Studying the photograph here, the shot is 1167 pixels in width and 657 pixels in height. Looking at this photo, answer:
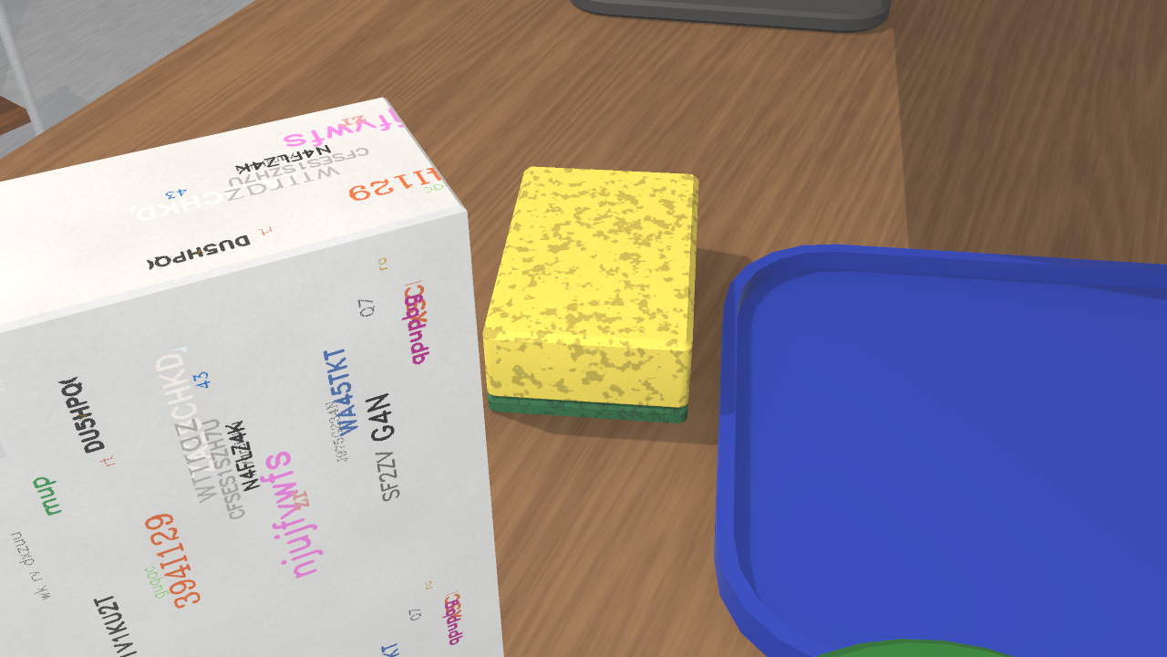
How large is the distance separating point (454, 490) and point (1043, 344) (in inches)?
10.18

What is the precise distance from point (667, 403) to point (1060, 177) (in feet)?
0.740

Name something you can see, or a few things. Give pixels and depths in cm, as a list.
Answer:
- sponge (595, 297): 36.4 cm

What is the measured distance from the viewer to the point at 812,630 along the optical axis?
0.303m

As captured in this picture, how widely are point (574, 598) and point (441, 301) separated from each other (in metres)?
0.157

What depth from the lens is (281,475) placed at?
7.37 inches

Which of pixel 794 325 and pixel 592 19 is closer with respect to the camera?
pixel 794 325

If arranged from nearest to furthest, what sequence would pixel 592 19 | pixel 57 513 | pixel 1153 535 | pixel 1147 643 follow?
pixel 57 513
pixel 1147 643
pixel 1153 535
pixel 592 19

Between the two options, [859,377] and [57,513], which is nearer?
[57,513]

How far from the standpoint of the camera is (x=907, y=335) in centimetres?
39.6

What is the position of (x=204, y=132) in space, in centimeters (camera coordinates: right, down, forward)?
(-16.8, -8.7, 51.1)

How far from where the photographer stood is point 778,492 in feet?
1.118

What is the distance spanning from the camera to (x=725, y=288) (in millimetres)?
422

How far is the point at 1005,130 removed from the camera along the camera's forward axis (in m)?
0.509

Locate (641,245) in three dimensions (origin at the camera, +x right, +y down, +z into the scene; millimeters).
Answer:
(19, -28, 385)

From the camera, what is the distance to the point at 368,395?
7.30 inches

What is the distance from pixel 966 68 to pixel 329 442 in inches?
17.87

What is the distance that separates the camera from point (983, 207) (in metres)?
0.462
